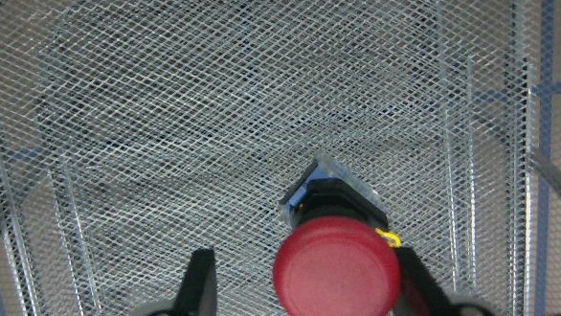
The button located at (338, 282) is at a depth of 5.3 inches.
